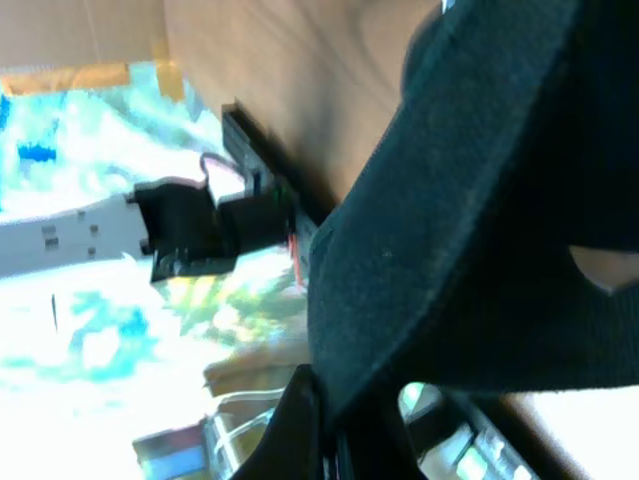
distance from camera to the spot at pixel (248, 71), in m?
Around 0.500 meters.
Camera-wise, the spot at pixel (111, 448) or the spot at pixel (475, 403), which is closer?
The spot at pixel (475, 403).
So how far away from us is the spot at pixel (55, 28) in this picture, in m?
Around 0.799 meters.
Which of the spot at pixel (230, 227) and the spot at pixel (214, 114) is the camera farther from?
The spot at pixel (214, 114).
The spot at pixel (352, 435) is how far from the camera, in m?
Around 0.066 meters.
